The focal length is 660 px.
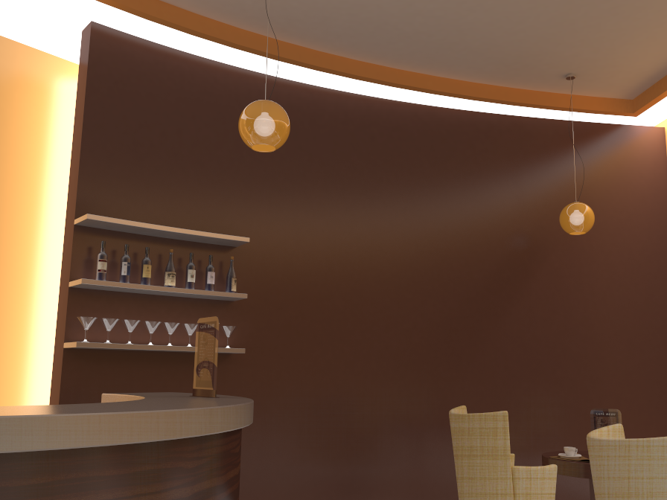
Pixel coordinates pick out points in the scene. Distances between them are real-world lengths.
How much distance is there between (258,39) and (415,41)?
131 cm

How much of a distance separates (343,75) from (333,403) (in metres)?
2.88

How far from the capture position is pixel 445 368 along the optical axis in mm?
5960

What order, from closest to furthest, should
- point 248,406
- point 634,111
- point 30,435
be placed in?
1. point 30,435
2. point 248,406
3. point 634,111

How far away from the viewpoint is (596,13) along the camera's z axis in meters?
5.10

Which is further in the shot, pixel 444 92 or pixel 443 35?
pixel 444 92

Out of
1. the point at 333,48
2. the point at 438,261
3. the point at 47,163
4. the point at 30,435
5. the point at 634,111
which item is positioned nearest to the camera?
the point at 30,435

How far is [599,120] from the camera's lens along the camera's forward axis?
22.5ft

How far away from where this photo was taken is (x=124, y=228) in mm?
4800

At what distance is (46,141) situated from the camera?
17.7 ft

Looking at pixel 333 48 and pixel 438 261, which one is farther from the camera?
pixel 438 261

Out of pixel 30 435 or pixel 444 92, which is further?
pixel 444 92

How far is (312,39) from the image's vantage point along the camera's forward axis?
5591 mm

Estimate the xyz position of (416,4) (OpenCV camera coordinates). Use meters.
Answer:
(0.63, -1.86, 5.02)

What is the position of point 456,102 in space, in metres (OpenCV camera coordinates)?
(1.21, -1.45, 6.49)

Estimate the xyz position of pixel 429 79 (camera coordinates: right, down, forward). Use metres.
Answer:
(0.89, -1.59, 6.18)

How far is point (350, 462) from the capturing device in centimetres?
554

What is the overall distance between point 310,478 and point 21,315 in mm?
2621

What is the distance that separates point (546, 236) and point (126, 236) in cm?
390

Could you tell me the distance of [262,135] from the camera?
12.2ft

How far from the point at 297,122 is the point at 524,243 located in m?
2.46

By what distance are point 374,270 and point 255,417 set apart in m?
1.65

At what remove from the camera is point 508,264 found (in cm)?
629
